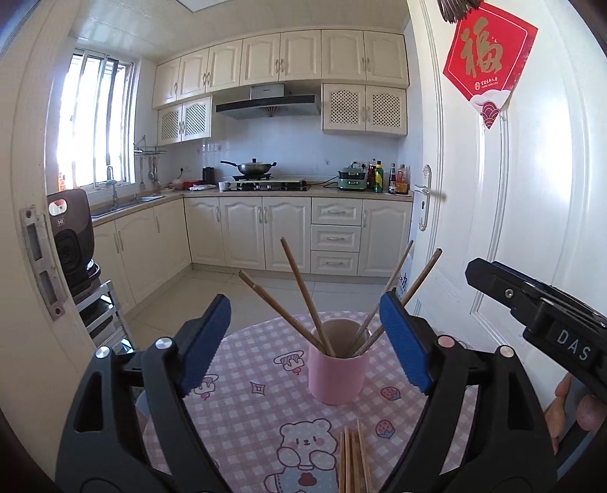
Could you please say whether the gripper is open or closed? The gripper is open, with its two blue-padded jaws apart.
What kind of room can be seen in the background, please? It is a kitchen with cream-coloured cabinets.
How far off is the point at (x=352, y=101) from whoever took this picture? ~177 centimeters
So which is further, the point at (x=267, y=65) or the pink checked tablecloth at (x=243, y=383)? the point at (x=267, y=65)
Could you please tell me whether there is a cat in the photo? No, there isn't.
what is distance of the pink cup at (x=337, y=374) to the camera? ~24 centimeters
